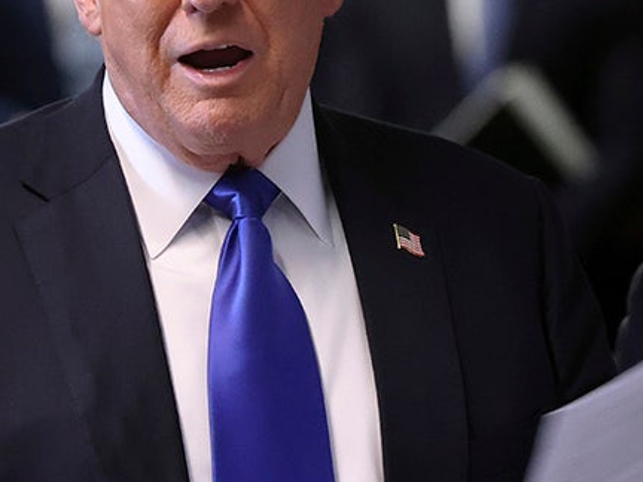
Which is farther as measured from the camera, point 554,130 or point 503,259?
point 554,130

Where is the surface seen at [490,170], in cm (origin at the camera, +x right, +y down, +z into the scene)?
(17, -7, 484)

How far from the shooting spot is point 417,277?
4.56 m

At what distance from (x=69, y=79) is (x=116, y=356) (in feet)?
20.3

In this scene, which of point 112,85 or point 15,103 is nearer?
point 112,85

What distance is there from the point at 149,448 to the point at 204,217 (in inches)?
13.3

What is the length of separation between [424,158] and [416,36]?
5.42 m

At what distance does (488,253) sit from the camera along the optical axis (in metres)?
4.68

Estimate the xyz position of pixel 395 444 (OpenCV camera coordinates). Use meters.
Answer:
(0.07, 0.18, 4.39)

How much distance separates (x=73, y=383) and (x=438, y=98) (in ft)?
19.3

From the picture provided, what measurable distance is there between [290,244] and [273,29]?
265 millimetres

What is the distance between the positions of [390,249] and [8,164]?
0.37 m

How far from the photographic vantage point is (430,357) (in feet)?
14.7

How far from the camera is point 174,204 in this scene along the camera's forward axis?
14.8ft

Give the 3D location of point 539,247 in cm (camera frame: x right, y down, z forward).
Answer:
(21, 1, 477)

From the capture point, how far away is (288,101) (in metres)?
4.47

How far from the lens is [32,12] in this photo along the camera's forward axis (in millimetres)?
10440

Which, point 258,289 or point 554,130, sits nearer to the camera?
point 258,289

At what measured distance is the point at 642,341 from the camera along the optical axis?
17.5 feet

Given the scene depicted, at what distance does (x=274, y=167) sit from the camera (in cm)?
454

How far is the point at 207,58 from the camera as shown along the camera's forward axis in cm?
437
